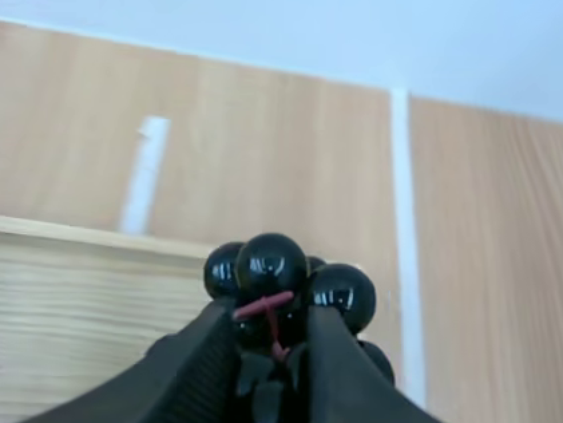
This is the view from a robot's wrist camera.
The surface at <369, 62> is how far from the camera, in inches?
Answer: Approx. 14.0 inches
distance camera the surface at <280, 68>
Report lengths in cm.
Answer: Approx. 37.1 centimetres
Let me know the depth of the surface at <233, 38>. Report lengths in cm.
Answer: Approx. 35.0 centimetres
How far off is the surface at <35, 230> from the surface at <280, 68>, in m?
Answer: Approx. 0.194 metres
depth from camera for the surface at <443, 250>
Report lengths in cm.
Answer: Approx. 32.4 centimetres
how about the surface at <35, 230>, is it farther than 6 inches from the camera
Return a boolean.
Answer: True
